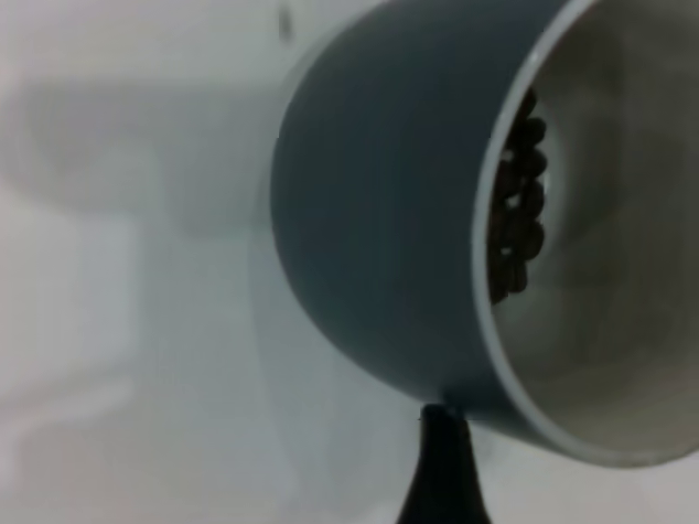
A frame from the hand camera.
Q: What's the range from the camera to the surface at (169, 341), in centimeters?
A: 17.9 cm
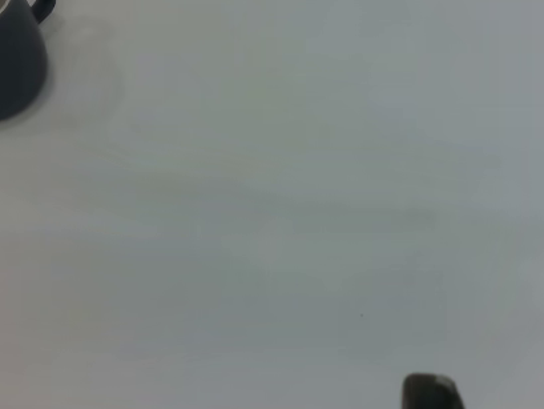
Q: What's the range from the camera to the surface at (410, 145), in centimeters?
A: 58.7 cm
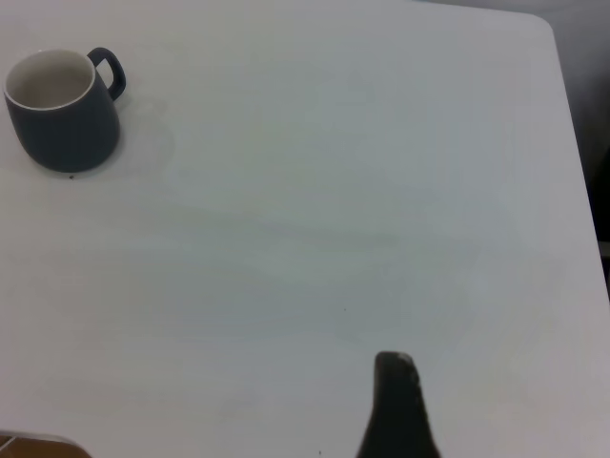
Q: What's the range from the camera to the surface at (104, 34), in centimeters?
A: 69.1 cm
